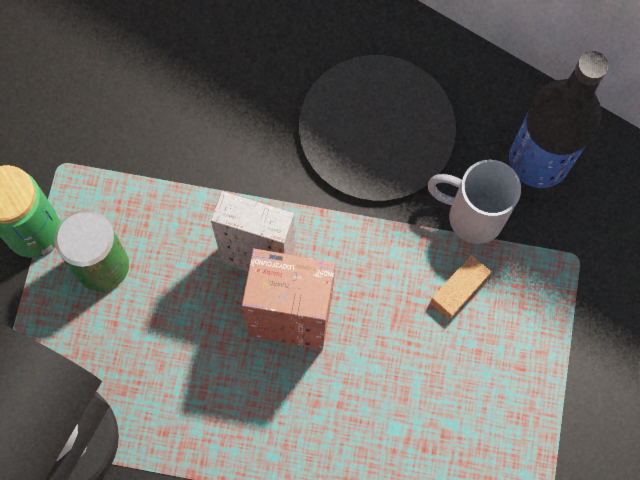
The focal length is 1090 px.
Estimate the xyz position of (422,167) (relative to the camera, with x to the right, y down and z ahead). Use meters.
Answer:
(0.129, -0.091, 1.371)

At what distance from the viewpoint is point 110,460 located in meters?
1.249

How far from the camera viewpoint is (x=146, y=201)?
1363 millimetres

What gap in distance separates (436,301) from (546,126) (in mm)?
252

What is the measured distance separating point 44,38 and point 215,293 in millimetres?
414

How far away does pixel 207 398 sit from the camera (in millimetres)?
1292

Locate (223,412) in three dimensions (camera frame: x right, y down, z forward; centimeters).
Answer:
(-11.4, 20.3, 128.7)

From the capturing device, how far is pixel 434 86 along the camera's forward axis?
4.595ft

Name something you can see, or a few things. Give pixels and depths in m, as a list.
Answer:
- box (288,298): 1.165 m

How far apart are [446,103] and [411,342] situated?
312mm

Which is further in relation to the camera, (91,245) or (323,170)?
(323,170)

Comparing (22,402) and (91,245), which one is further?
(91,245)

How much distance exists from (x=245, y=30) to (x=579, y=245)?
1.679 ft

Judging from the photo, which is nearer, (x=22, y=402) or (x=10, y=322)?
(x=22, y=402)

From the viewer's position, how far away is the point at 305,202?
1.367m

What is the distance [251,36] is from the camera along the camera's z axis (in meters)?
1.433

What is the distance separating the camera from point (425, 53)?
1.430 m

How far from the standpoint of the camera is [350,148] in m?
1.385
